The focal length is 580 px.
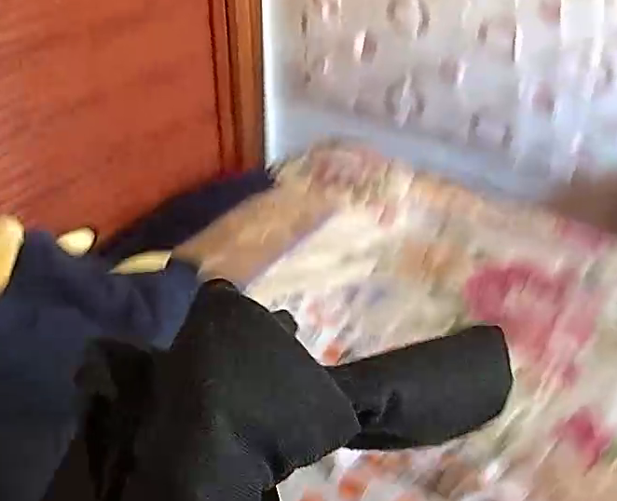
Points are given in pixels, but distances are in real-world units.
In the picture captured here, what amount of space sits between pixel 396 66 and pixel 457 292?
1132 mm

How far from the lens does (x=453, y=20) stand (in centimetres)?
171.8

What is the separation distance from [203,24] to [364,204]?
504mm

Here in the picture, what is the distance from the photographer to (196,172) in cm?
126.9

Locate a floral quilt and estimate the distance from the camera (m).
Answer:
(576, 361), 0.849 m

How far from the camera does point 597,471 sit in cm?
66.3

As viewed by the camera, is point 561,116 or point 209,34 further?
point 561,116

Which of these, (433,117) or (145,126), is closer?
(145,126)

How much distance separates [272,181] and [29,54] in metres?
0.597

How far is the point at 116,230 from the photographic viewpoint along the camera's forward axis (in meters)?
1.079

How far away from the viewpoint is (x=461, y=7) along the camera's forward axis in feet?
5.531

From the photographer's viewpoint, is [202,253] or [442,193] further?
[442,193]

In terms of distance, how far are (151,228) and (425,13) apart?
1241 mm

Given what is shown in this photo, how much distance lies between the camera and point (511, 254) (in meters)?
1.108

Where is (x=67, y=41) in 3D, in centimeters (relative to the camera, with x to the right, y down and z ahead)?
(-37.8, -36.1, 86.5)

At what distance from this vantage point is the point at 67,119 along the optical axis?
2.992 ft

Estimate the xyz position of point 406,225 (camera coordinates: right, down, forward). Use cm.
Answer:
(20.2, -5.3, 118.8)

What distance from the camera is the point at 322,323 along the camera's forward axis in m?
0.888
